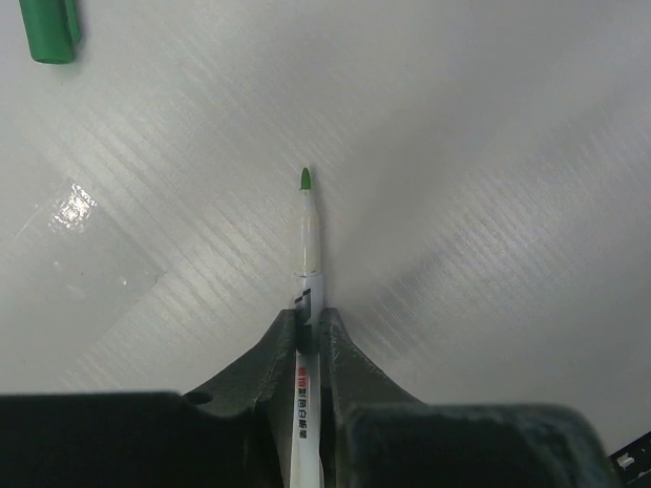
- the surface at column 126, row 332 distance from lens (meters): 0.155
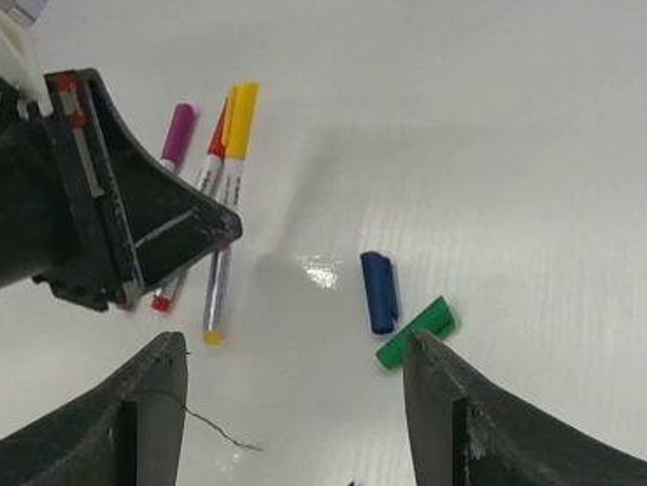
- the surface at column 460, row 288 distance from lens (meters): 0.328
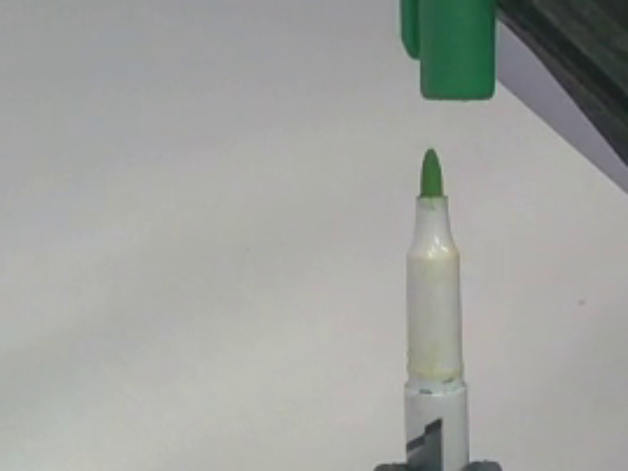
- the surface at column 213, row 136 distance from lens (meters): 0.517
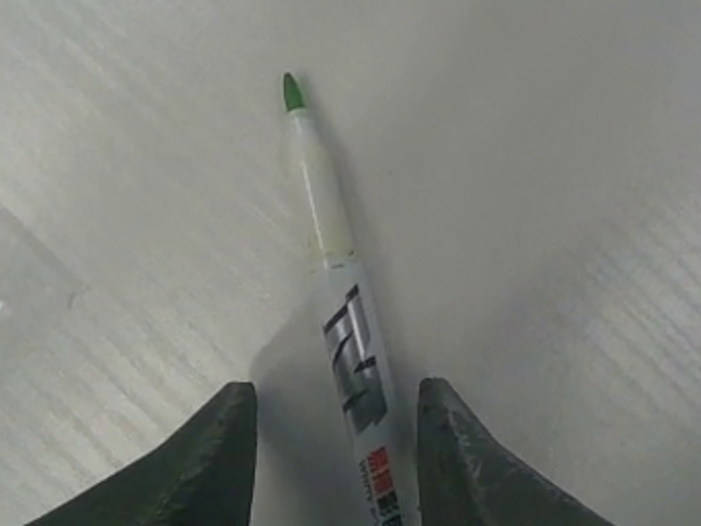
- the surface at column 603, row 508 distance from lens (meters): 0.151
